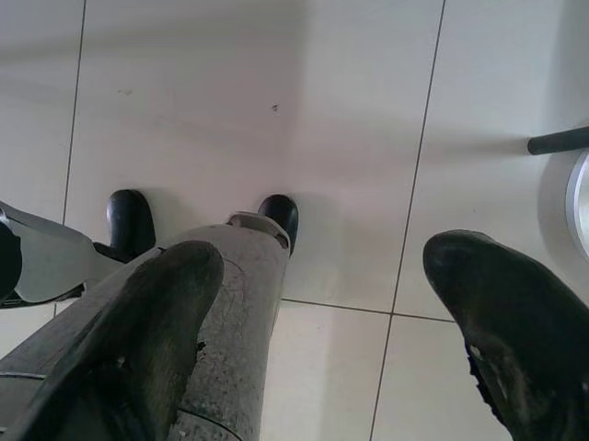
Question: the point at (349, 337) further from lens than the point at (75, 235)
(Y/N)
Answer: Y

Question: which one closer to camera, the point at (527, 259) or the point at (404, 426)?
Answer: the point at (527, 259)

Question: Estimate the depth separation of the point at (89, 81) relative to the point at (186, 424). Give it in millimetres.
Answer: 528 millimeters

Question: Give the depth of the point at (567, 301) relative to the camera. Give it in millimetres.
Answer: 63 millimeters

